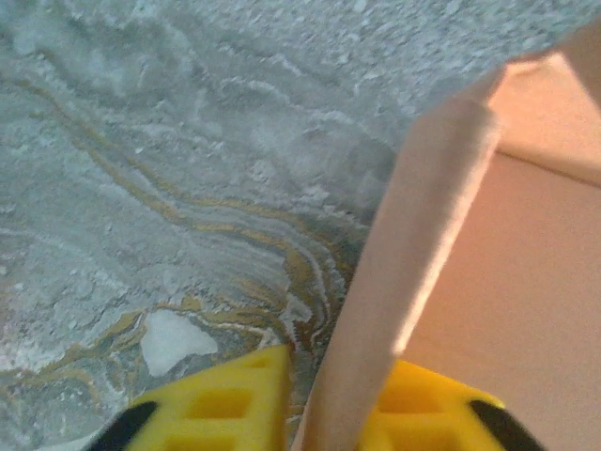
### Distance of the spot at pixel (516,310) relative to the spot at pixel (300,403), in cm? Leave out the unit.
6.1

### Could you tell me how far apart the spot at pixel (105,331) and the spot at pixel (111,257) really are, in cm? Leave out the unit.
2.1

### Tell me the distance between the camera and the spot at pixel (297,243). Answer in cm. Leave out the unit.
9.8

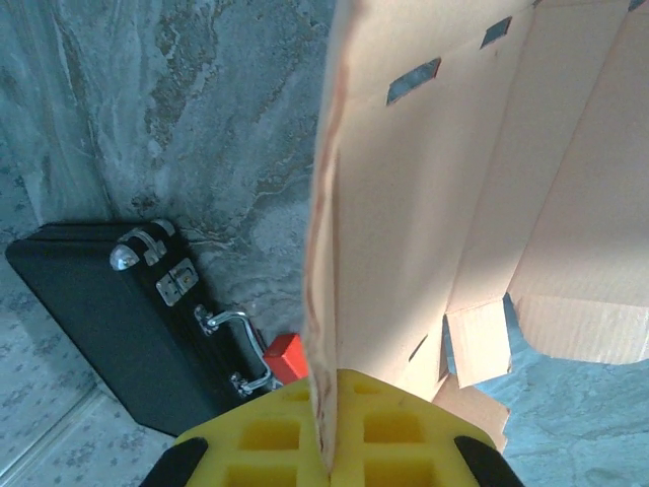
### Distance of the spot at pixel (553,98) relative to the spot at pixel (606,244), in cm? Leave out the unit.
7.6

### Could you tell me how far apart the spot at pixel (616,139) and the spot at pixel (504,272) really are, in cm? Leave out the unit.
8.0

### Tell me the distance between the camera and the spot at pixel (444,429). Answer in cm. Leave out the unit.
6.5

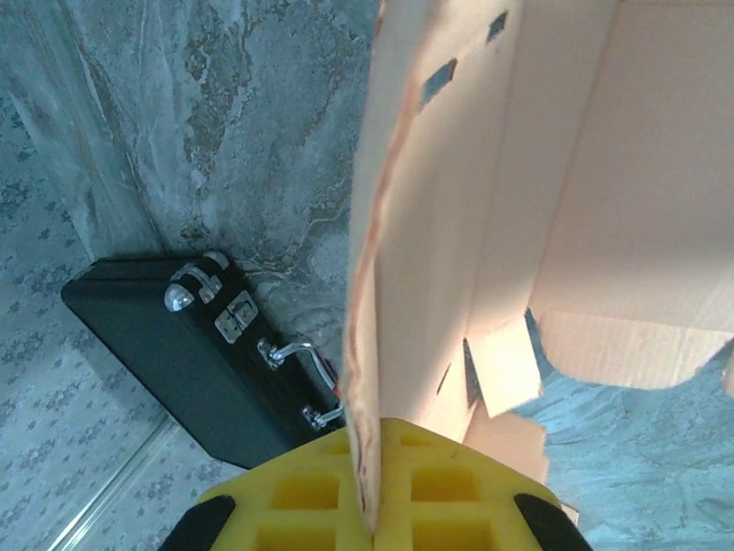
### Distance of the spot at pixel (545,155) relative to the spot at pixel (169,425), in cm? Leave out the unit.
87.9

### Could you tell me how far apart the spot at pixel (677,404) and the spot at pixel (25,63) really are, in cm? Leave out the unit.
50.8

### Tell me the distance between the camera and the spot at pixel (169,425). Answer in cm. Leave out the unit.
85.1

